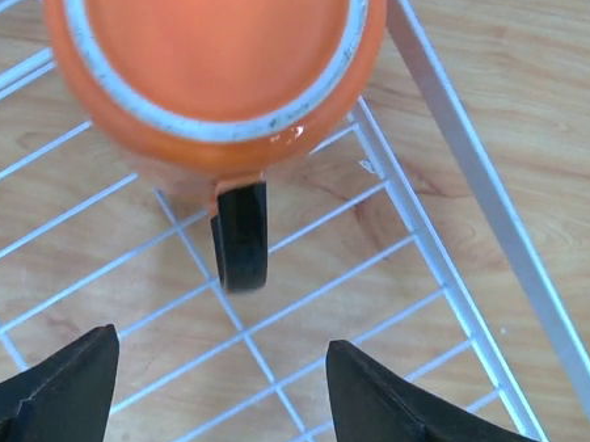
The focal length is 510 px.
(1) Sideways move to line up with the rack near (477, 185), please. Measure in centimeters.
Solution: right 7.8 cm
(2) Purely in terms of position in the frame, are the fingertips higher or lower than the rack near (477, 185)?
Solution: lower
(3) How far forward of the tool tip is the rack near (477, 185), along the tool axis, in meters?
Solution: ~0.043 m
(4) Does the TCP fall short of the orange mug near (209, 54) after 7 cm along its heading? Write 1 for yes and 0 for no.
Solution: 0
